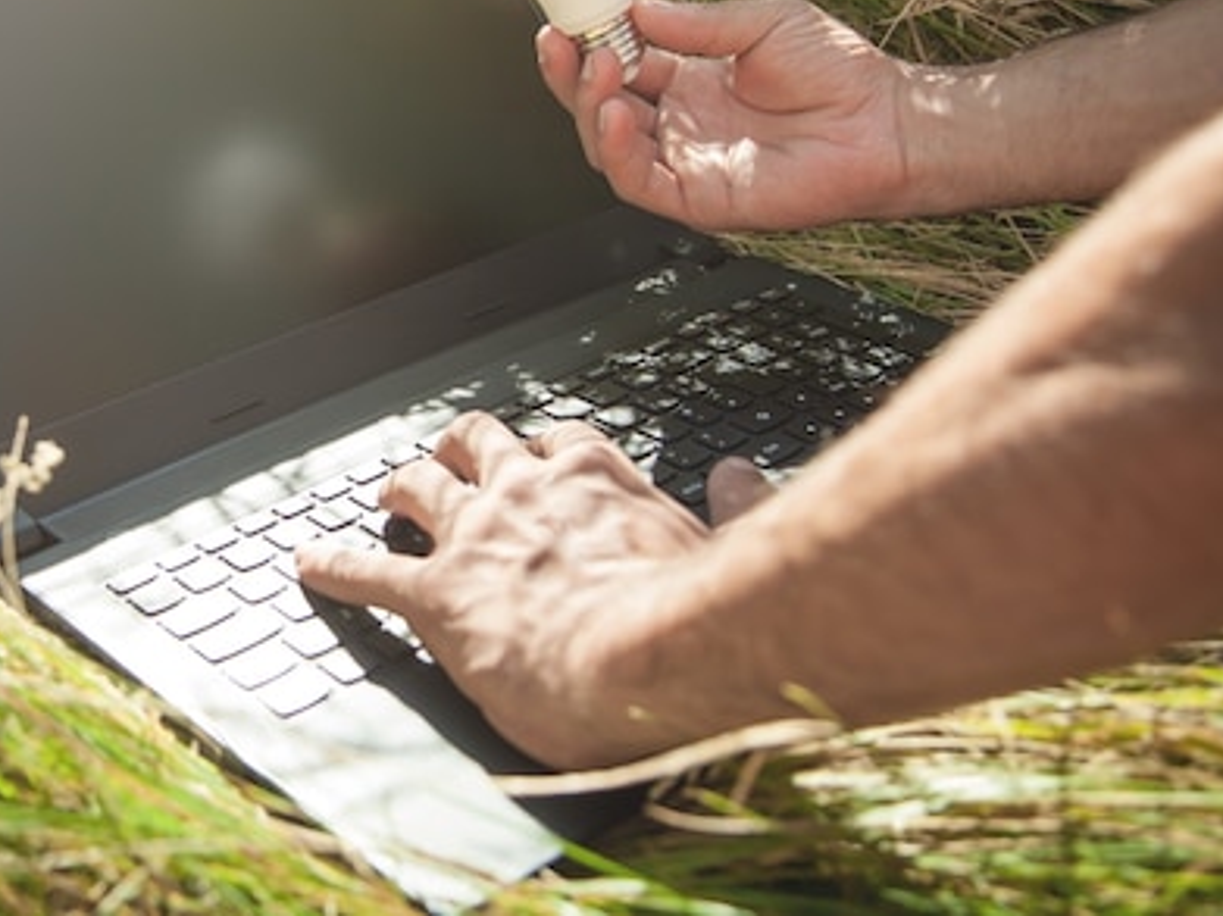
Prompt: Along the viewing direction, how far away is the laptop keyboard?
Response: 37.4 inches

